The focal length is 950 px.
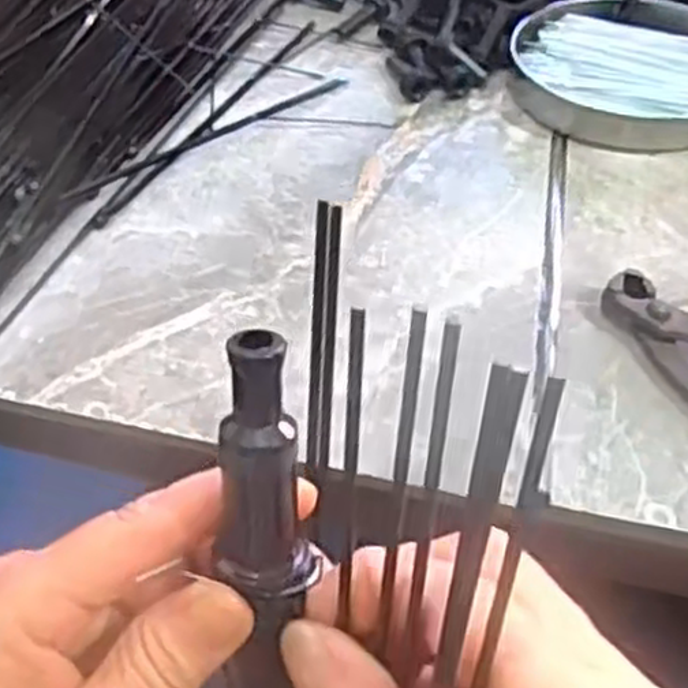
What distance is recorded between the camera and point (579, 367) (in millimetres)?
453

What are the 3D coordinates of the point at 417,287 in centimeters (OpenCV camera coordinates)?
(3.4, -2.9, 47.7)

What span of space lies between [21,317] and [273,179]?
0.517 feet

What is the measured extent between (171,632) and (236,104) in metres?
0.387

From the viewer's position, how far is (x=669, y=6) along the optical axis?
58.1cm

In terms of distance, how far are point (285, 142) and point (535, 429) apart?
217mm

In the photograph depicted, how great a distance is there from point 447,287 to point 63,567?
0.291 meters

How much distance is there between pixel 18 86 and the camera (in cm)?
49.3

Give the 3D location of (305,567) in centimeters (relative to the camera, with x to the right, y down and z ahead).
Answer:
(-1.0, 5.4, 23.6)

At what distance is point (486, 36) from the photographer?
572 millimetres

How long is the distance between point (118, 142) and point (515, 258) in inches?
8.77

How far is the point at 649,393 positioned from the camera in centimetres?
44.7

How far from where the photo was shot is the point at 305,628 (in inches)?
9.01

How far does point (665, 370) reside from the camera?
0.451 metres

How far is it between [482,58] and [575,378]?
0.735ft

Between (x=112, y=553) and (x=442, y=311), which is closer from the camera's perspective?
(x=112, y=553)

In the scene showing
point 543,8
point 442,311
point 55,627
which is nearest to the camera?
point 55,627

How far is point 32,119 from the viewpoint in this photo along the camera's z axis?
19.23 inches

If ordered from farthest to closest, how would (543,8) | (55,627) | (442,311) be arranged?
1. (543,8)
2. (442,311)
3. (55,627)

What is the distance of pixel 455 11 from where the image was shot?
583 millimetres

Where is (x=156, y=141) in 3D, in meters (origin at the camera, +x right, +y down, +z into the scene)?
(-0.109, -0.117, 0.532)

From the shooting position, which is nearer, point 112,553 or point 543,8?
point 112,553
